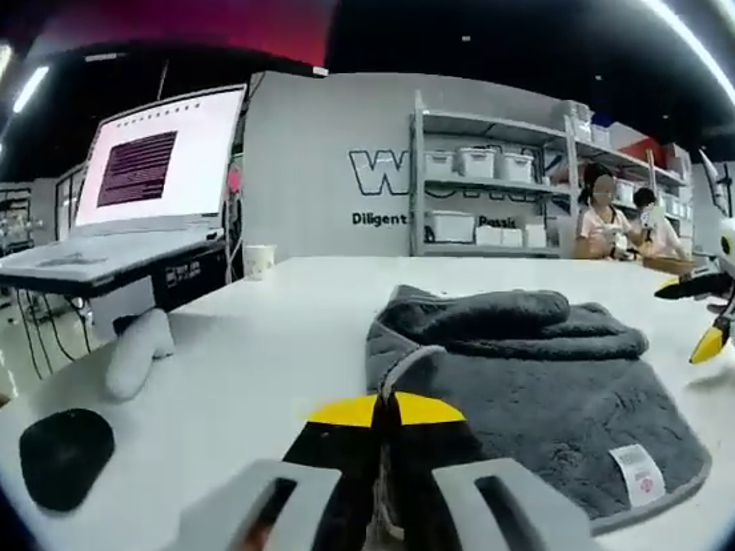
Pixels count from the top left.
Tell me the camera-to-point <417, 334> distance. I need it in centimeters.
29.8
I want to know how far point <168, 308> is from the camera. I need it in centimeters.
42.5
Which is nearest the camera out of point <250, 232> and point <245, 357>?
point <245, 357>
